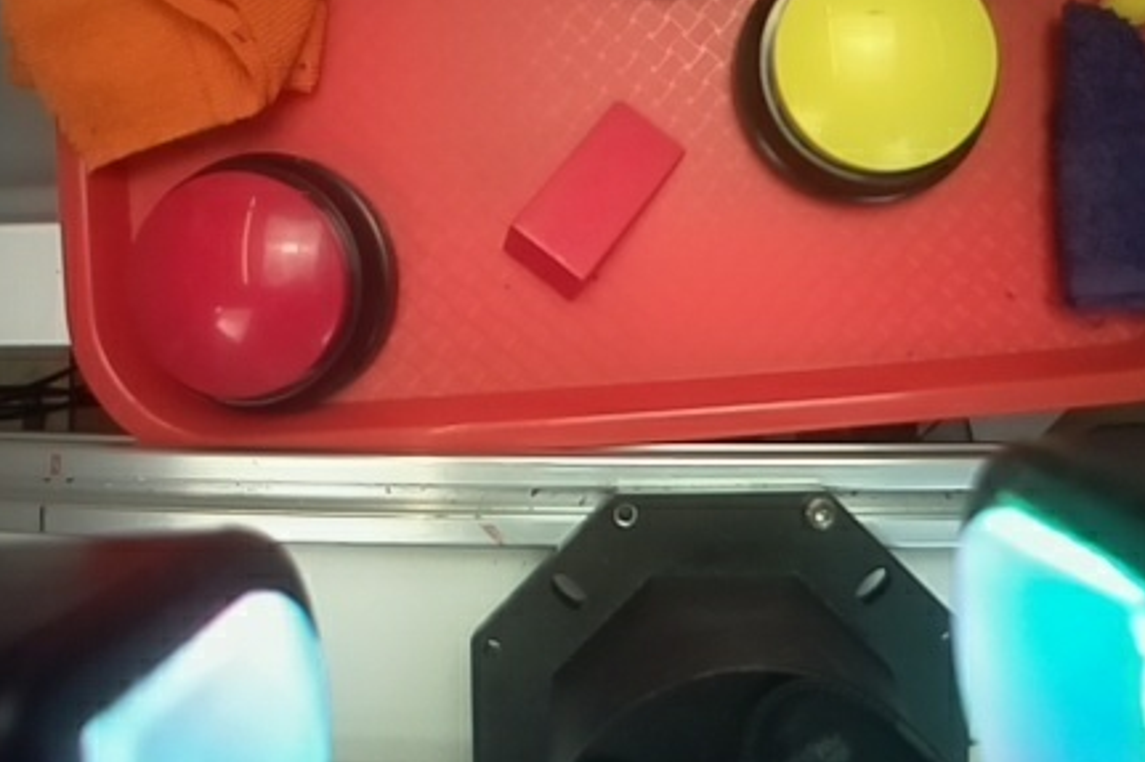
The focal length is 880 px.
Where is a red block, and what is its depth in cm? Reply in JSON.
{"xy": [593, 200], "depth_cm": 28.4}
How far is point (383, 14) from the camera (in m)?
0.298
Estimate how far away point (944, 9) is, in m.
0.268
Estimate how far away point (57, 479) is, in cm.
28.7
